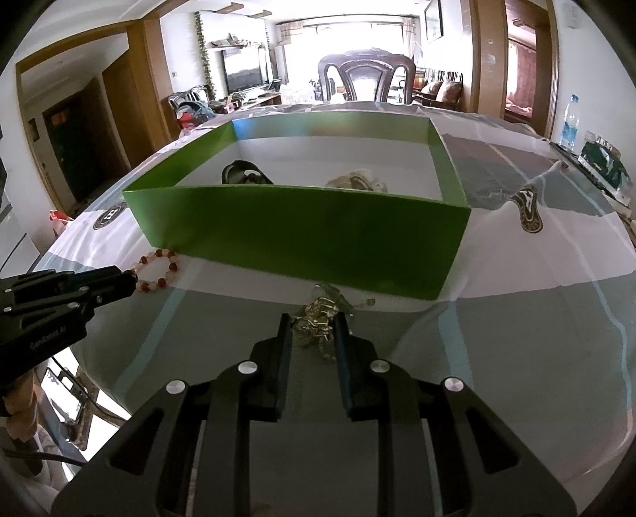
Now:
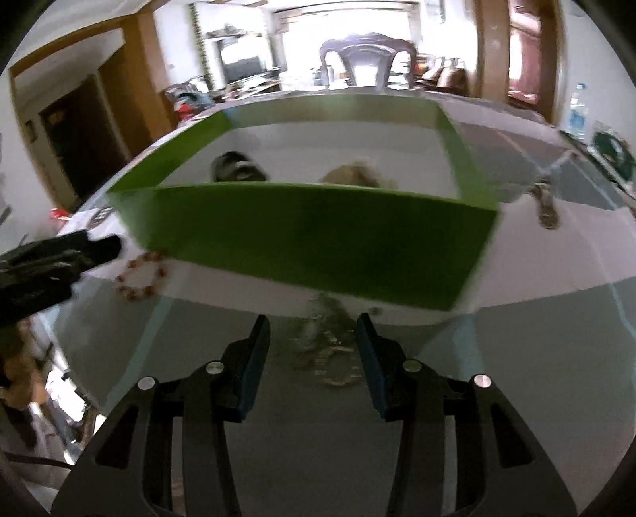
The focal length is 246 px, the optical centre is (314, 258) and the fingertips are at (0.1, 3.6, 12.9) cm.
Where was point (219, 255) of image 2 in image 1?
[229, 251]
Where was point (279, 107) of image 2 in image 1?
[283, 121]
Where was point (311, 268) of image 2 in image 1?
[311, 263]
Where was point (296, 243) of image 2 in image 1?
[300, 239]
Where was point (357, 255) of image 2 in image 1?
[352, 249]
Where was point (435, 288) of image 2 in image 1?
[421, 280]
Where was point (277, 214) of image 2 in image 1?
[283, 213]
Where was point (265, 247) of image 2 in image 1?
[272, 243]
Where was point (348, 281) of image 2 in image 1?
[344, 274]
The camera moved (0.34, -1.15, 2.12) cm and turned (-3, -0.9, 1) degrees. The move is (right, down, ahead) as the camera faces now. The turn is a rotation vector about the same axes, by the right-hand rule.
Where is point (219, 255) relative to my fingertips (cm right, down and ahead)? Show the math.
Match in image 1: (229, 251)
Lens distortion: too large to triangulate
Depth by eye ≈ 15.5 cm
Right of the camera ≈ -6.4 cm
Down from the camera ≈ -0.2 cm
Offset = (right, down, depth) − fingertips = (-6.4, -0.2, 15.5) − (0.1, 3.6, 12.9) = (-6.5, -3.8, 2.6) cm
Between the fingers? no
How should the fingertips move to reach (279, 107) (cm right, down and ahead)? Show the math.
Match in image 1: (283, 121)
Lens distortion: too large to triangulate
Depth by eye ≈ 25.5 cm
Right of the camera ≈ -4.3 cm
Down from the camera ≈ -18.4 cm
Offset = (right, down, depth) − fingertips = (-4.3, -18.4, 25.5) − (0.1, 3.6, 12.9) = (-4.4, -22.0, 12.6) cm
Between the fingers? no
